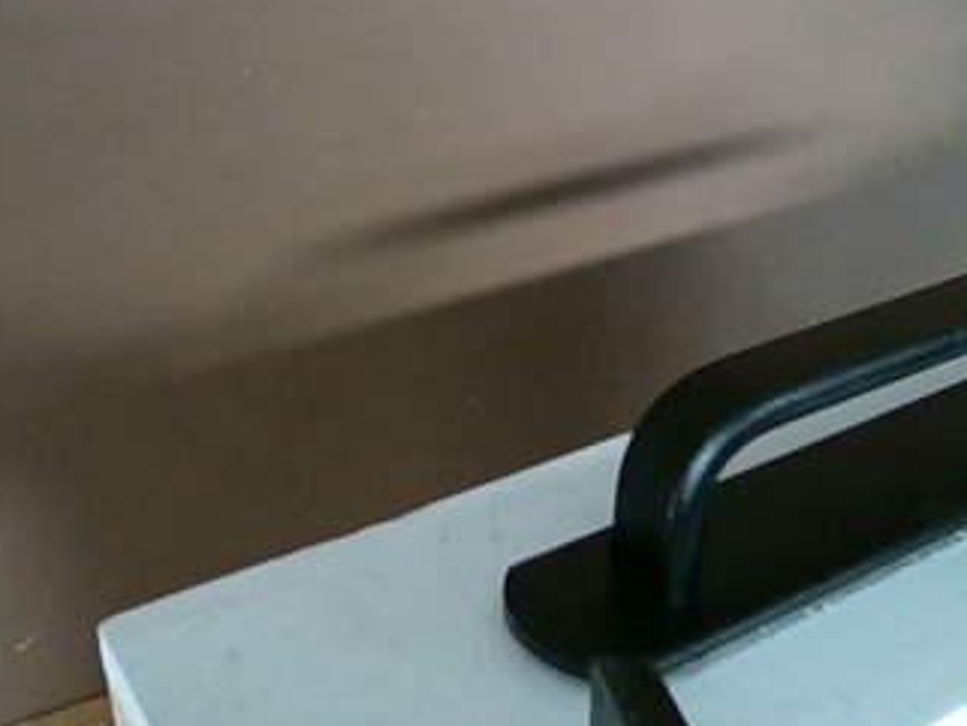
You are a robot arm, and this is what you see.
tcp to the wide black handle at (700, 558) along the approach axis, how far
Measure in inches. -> 1.4
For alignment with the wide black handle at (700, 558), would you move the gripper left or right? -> right
